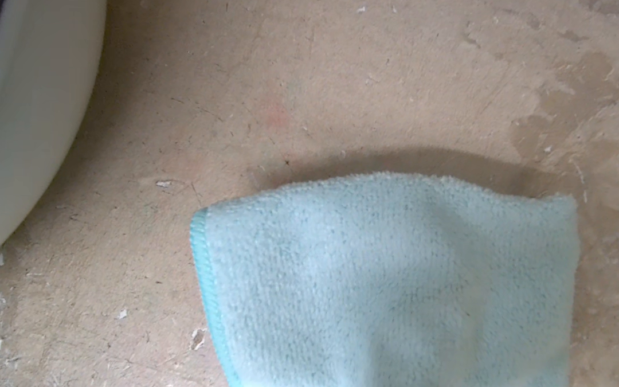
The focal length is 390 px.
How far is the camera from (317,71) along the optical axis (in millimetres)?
195

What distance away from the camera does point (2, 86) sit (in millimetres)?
129

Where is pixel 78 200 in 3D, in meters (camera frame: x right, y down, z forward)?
(-0.108, 0.005, 0.219)

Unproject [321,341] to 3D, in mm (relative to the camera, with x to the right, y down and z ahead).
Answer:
(6, 53, 146)

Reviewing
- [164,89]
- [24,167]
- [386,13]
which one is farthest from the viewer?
[164,89]

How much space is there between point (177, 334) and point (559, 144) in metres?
0.195

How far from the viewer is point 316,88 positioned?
0.636 ft

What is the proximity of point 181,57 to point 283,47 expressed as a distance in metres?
0.051

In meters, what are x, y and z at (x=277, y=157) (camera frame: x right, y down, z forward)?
(-0.013, -0.015, 0.194)

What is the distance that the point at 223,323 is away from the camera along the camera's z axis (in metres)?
0.151

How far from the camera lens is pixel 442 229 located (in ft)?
0.451

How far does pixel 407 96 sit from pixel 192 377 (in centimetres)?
15.8

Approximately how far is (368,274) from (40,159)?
0.411 ft

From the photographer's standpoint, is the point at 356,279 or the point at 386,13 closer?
the point at 356,279

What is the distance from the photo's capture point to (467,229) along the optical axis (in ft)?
0.460

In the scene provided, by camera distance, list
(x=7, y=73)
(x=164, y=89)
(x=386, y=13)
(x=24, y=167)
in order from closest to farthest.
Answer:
1. (x=7, y=73)
2. (x=24, y=167)
3. (x=386, y=13)
4. (x=164, y=89)

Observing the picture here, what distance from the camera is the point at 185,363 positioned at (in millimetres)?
191

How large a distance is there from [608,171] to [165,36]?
0.222 m

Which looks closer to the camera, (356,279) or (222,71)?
(356,279)

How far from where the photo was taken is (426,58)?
0.181m

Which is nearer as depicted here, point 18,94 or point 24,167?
point 18,94

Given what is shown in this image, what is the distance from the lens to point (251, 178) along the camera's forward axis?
0.643ft

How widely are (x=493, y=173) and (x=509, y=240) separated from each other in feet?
0.124
